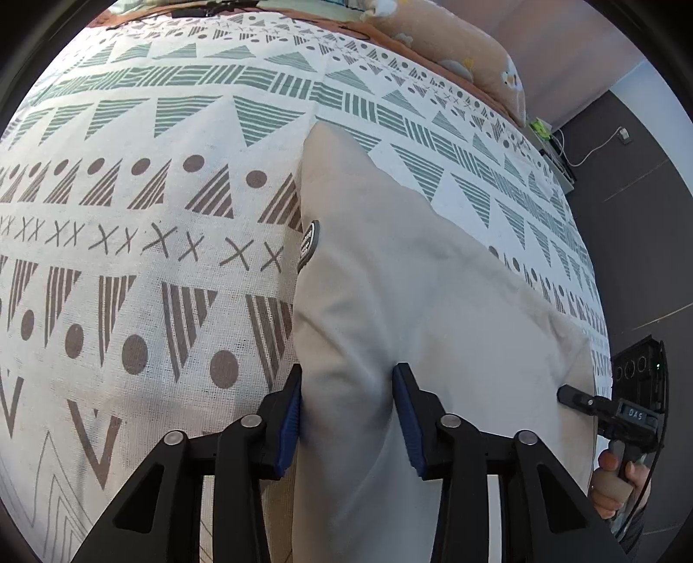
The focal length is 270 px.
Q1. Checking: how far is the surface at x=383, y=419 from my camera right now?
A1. approximately 4.4 in

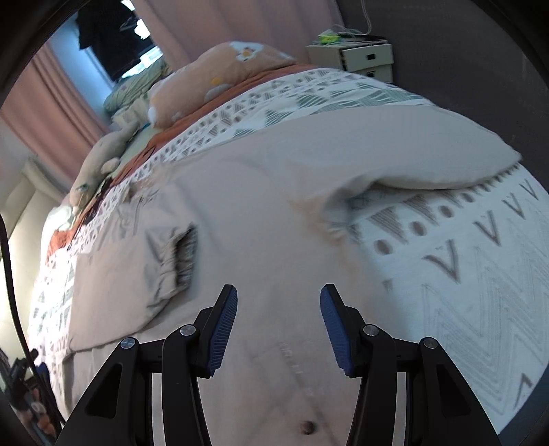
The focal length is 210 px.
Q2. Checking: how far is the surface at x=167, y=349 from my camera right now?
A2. approximately 2.4 in

